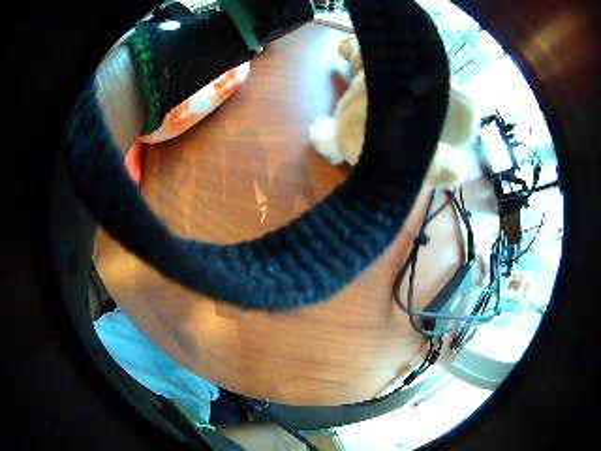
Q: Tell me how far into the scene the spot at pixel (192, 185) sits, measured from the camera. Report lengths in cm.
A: Maybe 8.0 centimeters.
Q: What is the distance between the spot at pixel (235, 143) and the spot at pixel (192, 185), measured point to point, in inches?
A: The distance is about 1.6 inches.
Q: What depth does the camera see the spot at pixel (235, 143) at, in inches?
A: Around 3.4 inches.
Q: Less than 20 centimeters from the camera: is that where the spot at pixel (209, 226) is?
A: yes
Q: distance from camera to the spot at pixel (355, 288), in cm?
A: The depth is 8.7 centimeters.
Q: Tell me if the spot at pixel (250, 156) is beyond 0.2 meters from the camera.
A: no
